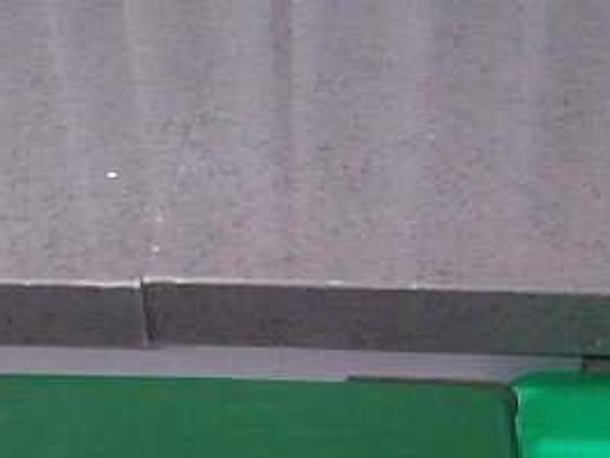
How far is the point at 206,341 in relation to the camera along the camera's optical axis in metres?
0.576

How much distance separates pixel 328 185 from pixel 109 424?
8.10 inches

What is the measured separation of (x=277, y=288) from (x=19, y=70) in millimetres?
316

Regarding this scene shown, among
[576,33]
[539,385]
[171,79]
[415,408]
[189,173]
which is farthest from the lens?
[576,33]

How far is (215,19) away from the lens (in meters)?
0.862

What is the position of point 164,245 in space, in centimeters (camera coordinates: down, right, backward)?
(0.8, -7.3, -58.7)

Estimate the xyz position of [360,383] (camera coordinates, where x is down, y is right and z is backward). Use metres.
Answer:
(0.072, 0.026, -0.526)

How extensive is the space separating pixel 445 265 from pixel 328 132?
0.531 feet

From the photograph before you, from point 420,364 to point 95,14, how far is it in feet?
1.405

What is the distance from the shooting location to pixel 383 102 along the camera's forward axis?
28.90 inches

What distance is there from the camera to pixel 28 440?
492 millimetres

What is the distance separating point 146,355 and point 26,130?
0.649 ft

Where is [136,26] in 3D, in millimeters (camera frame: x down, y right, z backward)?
(-148, -124, -849)

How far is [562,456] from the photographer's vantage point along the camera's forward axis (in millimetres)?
582

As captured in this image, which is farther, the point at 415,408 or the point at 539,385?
the point at 539,385

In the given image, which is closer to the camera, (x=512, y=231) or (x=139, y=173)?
(x=512, y=231)

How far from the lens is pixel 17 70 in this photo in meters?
0.779

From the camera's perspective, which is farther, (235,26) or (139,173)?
(235,26)

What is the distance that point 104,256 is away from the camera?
1.900 feet

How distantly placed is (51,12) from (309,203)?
1.143ft

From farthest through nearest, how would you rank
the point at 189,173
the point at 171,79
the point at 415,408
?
the point at 171,79, the point at 189,173, the point at 415,408

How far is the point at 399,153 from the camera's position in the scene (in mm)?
674

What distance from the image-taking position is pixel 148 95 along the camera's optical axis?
74.6 cm
